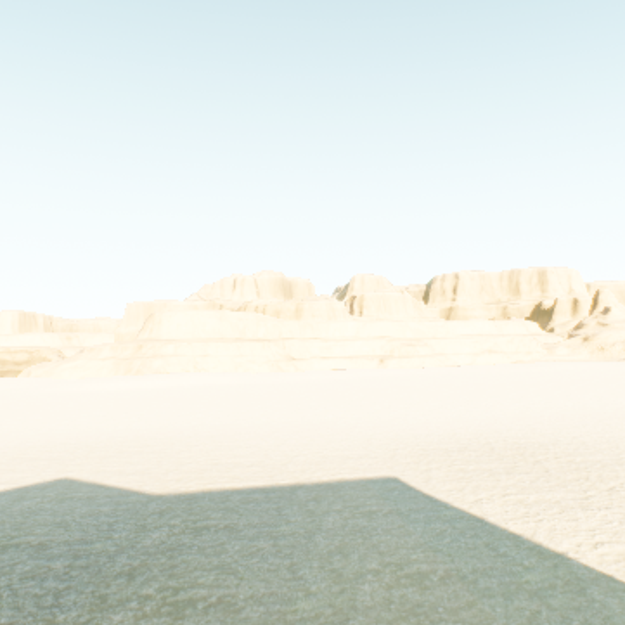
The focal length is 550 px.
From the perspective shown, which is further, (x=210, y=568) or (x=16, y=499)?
(x=16, y=499)

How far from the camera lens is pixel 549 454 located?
1874 centimetres

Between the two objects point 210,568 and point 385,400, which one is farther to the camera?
point 385,400

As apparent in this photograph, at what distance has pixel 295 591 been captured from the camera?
9239 mm

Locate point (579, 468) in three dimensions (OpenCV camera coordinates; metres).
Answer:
(8.10, 4.69, 16.53)

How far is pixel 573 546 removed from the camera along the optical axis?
10.4 metres

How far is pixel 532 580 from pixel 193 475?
11.6 meters

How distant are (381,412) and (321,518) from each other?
19931 mm

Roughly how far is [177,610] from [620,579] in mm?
6919

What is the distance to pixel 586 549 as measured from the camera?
10.2 metres

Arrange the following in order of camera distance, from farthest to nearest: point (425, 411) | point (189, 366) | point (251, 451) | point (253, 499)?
point (189, 366) → point (425, 411) → point (251, 451) → point (253, 499)

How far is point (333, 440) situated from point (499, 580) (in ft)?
47.8

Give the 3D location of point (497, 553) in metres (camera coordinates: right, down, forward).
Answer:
(3.44, 4.38, 10.29)

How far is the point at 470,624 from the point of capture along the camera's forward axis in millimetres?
7826

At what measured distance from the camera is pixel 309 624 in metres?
8.15

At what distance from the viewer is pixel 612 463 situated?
55.8ft

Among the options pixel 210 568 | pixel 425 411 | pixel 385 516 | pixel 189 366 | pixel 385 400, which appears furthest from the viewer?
pixel 189 366

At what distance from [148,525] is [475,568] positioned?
7.29 m

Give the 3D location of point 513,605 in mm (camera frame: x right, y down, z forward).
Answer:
(2978, 4263, 8279)

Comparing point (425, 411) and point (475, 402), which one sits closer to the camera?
point (425, 411)

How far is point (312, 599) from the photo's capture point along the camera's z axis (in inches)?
350

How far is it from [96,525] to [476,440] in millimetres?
14313

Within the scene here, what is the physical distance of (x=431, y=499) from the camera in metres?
14.0
